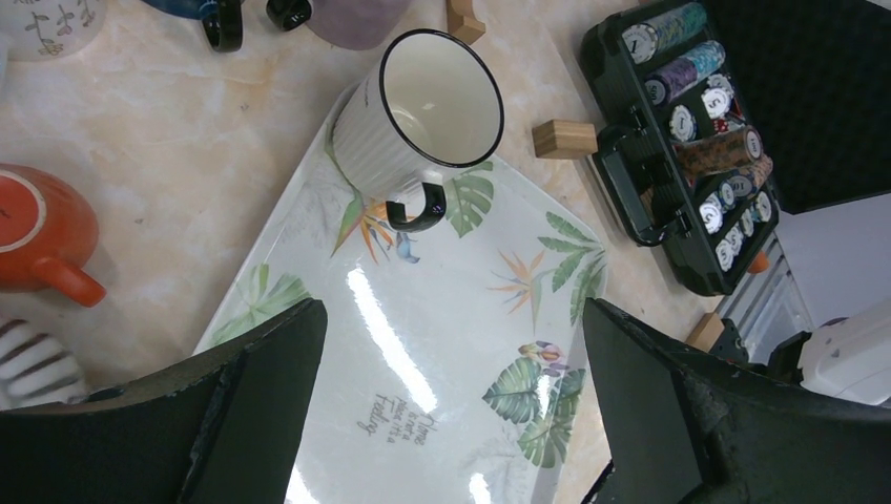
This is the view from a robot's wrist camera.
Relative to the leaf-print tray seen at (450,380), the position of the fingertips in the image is higher.
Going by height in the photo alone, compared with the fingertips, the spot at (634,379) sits lower.
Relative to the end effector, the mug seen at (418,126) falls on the left.
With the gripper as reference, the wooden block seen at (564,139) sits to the right.
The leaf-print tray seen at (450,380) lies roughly 8.9 in from the fingertips.
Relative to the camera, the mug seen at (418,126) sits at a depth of 14.4 in.
